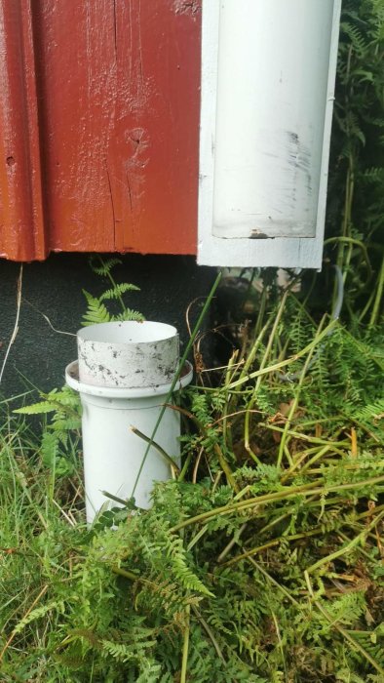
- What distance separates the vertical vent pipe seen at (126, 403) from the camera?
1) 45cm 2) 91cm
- 2
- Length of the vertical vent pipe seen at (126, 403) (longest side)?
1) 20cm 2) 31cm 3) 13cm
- 1
